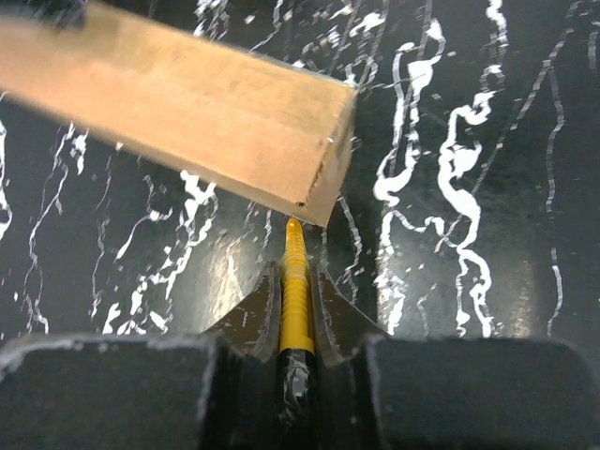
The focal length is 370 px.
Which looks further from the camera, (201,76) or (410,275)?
(410,275)

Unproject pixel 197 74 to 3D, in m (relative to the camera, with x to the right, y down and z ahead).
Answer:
(-0.045, -0.065, 0.154)

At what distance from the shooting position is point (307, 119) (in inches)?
5.82

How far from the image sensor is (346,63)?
0.790ft

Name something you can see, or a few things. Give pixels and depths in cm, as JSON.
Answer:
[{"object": "yellow-and-black utility knife", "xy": [296, 300], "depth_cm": 11.5}]

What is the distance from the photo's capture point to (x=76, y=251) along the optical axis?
0.847 feet

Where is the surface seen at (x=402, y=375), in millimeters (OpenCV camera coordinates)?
(9, 13, 32)

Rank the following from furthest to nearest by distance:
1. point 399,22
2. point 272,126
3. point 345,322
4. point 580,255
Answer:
1. point 399,22
2. point 580,255
3. point 272,126
4. point 345,322

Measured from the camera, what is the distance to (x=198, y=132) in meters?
0.154

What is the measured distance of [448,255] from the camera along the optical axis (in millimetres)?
226

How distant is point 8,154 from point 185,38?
20.4 centimetres

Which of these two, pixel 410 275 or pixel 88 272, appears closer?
pixel 410 275

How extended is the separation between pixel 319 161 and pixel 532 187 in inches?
6.06

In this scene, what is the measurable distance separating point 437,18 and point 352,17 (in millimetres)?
54

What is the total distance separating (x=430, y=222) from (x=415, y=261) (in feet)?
0.084

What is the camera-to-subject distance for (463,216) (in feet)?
0.743

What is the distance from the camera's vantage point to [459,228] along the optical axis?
0.743ft

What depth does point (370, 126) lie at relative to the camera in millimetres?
237
